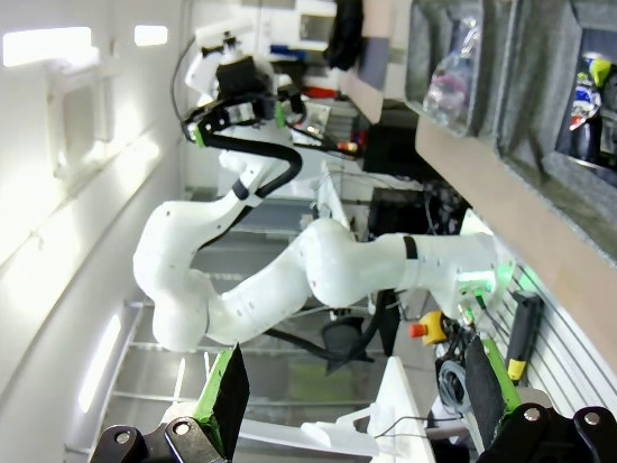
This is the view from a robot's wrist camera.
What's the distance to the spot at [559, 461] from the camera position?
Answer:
About 82 mm.
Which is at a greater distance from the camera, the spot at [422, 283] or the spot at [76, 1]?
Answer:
I think the spot at [76, 1].
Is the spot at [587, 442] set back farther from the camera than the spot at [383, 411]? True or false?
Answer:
False.
